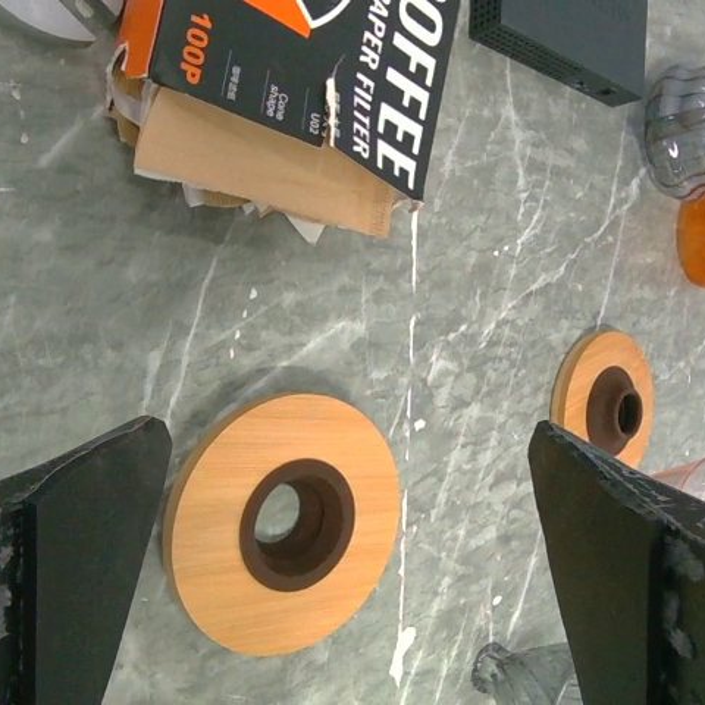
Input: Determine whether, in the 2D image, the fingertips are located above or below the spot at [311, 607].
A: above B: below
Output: A
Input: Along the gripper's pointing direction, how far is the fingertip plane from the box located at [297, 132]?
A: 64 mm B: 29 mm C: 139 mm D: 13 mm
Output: C
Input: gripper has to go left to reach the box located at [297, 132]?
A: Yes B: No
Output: A
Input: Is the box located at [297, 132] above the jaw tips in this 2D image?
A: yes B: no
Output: A
